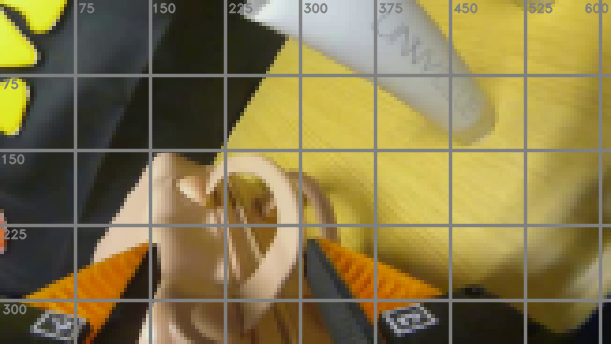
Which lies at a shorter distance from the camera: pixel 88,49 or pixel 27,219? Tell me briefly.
That would be pixel 88,49.
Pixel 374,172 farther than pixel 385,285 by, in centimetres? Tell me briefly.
by 14.2 centimeters
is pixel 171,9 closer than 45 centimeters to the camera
yes
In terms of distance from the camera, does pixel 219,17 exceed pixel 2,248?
no
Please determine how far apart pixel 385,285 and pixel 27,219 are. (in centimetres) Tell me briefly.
~58.6 centimeters
